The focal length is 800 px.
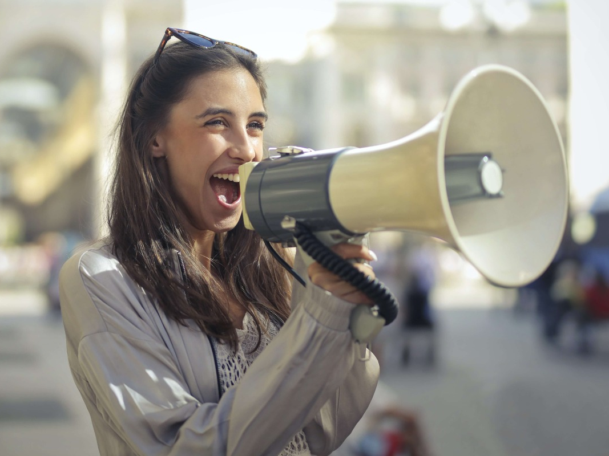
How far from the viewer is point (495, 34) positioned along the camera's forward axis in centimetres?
539

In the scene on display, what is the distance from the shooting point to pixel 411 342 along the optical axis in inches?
328

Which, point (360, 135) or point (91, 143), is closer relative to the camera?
point (360, 135)

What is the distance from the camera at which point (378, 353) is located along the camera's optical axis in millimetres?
6732

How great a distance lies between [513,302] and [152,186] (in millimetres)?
10112

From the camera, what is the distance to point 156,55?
1343 mm

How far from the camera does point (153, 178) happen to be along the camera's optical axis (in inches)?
51.1

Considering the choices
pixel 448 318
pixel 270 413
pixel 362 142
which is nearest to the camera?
pixel 270 413

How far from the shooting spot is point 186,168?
1275mm

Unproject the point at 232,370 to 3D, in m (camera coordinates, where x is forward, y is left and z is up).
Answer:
(1.18, 0.11, -0.21)

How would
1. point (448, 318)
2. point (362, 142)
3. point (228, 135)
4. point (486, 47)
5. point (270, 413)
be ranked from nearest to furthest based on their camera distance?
point (270, 413), point (228, 135), point (486, 47), point (448, 318), point (362, 142)

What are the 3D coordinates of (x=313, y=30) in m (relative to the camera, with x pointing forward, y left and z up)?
(6.32, -0.07, 1.56)

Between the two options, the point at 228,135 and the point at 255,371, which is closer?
the point at 255,371

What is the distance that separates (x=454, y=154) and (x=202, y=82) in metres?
0.46

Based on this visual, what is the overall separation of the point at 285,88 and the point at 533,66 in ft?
31.4

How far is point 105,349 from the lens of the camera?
1058 millimetres

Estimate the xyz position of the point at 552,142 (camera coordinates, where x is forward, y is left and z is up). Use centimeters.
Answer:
(104, -32, 11)

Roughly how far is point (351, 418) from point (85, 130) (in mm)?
27111

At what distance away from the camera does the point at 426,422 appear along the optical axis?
5975mm

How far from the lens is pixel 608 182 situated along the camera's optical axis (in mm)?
3612

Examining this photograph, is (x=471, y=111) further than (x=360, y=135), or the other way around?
(x=360, y=135)

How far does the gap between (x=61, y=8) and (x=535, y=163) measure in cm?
2316

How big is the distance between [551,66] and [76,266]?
3.89 meters
